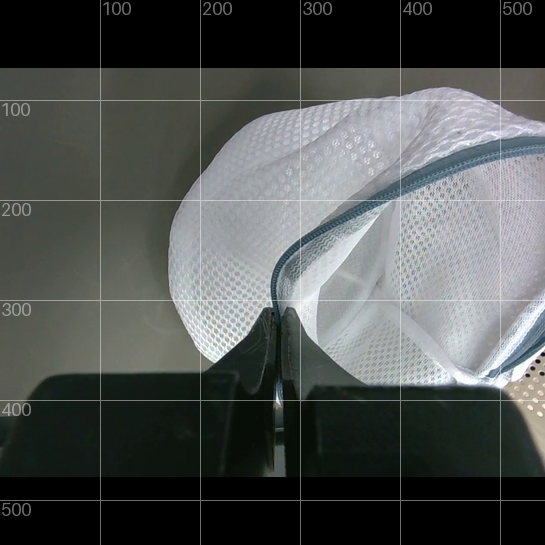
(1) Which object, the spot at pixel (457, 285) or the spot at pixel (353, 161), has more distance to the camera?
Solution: Depth comparison of the spot at pixel (457, 285) and the spot at pixel (353, 161): the farther is the spot at pixel (457, 285).
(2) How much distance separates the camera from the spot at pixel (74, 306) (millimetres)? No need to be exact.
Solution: The picture puts the spot at pixel (74, 306) at a depth of 172 millimetres.
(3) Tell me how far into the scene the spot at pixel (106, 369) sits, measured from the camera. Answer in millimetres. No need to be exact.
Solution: Looking through the camera, the spot at pixel (106, 369) is about 195 millimetres away.
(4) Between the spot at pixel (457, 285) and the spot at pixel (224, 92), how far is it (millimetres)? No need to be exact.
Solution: Between the spot at pixel (224, 92) and the spot at pixel (457, 285), the distance is 155 millimetres.
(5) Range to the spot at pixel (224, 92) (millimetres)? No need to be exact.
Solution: Seen from the camera, the spot at pixel (224, 92) lies at a depth of 165 millimetres.
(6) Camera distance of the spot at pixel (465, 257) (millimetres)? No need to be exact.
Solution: The camera sees the spot at pixel (465, 257) at a depth of 173 millimetres.
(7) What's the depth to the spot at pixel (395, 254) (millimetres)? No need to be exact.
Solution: The distance between the lens and the spot at pixel (395, 254) is 188 millimetres.
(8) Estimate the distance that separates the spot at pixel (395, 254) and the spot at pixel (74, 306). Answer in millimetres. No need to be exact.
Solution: In the real scene, the spot at pixel (395, 254) and the spot at pixel (74, 306) are separated by 173 millimetres, point to point.
